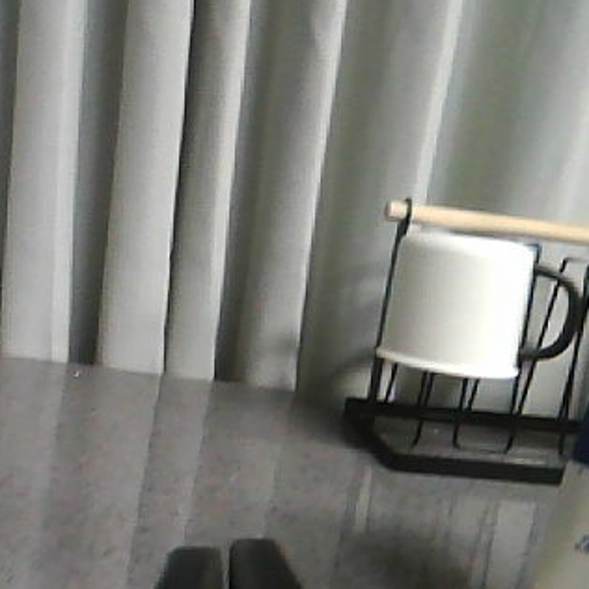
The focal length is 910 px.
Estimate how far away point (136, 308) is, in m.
0.772
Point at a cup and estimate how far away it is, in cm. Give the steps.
Pixel: (457, 299)
Edge pixels: (470, 376), (494, 239)
Size in the image = sqrt((494 - 470)^2 + (376 - 239)^2) = 139 px
Actual size: about 9.0 cm
Distance from the camera = focal length * actual size / size in the image = 910 * 9.0 / 139 = 58.9 cm
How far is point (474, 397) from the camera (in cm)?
72.0
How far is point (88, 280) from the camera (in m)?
0.788
